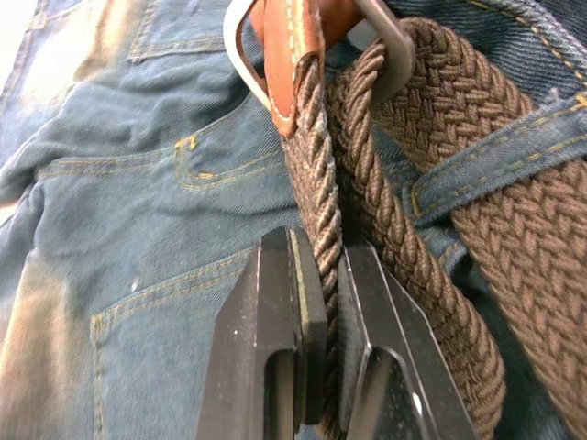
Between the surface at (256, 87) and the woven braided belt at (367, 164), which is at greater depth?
the surface at (256, 87)

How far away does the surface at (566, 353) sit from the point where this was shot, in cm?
~7.8 cm

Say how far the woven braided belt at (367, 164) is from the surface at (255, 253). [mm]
~31 mm

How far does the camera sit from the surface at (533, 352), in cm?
~8.1 cm

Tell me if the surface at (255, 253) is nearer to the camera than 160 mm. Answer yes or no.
yes

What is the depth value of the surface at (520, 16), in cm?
~10.2 cm

